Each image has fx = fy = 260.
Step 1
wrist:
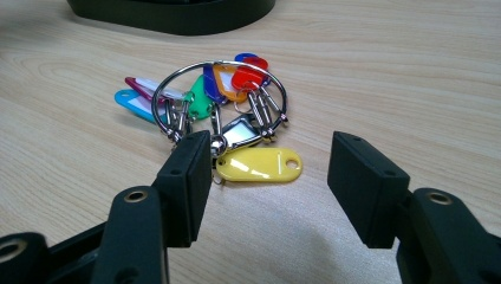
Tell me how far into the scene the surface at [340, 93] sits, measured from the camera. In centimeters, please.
18.3 centimeters.
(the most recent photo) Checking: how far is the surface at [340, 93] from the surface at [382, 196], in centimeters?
12.5 centimeters.
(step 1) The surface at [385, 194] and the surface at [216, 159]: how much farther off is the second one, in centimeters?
7.3 centimeters.
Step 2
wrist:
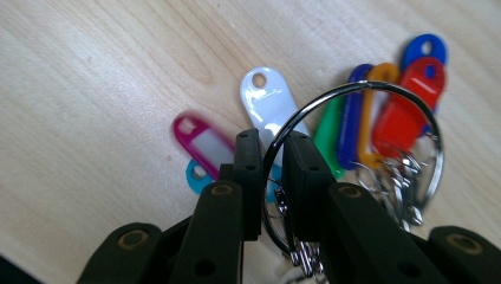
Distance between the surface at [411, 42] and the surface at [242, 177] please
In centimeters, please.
10.5 centimeters.
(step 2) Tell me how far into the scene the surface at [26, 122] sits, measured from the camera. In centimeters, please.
11.9 centimeters.
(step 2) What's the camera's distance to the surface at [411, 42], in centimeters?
11.8 centimeters.
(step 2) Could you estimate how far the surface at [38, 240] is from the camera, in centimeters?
13.0 centimeters.
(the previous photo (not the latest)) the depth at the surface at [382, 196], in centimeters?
7.1 centimeters.
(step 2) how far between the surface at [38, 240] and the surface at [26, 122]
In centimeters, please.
6.0 centimeters.
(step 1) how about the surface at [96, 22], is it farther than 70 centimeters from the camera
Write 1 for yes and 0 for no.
0
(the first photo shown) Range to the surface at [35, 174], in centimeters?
16.0 centimeters.
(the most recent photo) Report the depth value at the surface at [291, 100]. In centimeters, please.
12.0 centimeters.
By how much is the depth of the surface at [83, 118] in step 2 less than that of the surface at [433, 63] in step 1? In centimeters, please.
7.6 centimeters.
